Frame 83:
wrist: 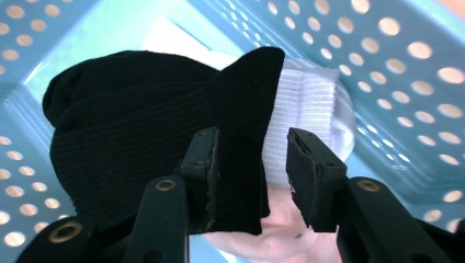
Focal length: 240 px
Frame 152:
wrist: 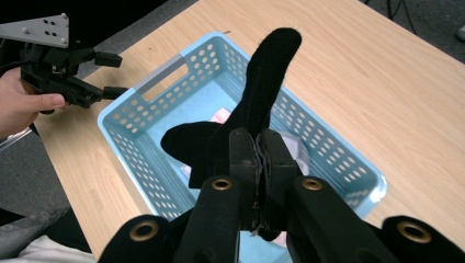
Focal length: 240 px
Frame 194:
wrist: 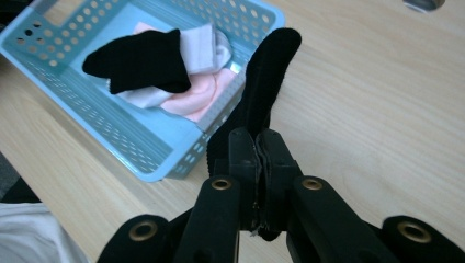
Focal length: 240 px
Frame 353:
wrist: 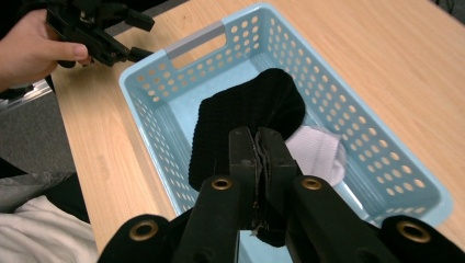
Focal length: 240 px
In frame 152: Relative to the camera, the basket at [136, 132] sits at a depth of 14.6 inches.
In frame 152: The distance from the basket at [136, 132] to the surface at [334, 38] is 14.3 inches.
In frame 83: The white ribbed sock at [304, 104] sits 5.4 inches from the camera.
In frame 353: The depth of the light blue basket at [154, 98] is 13.0 inches.
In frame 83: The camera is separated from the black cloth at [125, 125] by 5.3 inches.
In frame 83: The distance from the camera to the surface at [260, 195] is 4.6 inches.
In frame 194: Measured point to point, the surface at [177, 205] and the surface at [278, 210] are 8.8 inches apart.
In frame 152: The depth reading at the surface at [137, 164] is 12.2 inches.
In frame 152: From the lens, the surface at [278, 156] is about 3.2 inches away.
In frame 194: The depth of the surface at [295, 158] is 10.8 inches.
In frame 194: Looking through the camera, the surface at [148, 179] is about 8.2 inches away.
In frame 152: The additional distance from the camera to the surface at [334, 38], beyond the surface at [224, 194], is 13.5 inches.
